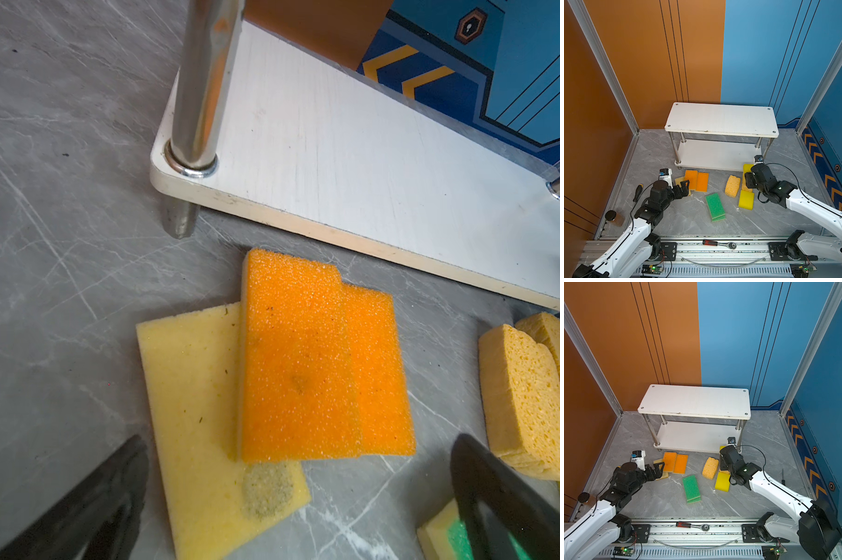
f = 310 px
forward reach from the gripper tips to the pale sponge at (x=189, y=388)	0.066 m.
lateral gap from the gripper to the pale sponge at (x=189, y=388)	Left 0.059 m.
